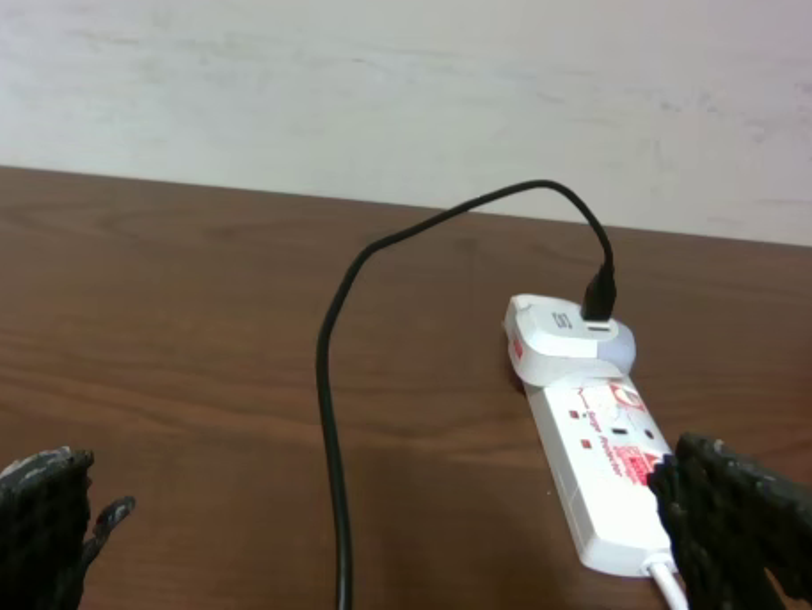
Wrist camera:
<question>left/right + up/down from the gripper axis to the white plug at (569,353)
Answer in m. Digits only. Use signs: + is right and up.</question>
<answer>[+0.121, -0.105]</answer>
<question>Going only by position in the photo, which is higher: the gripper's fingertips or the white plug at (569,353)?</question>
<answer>the white plug at (569,353)</answer>
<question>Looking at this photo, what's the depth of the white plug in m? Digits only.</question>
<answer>0.339</answer>
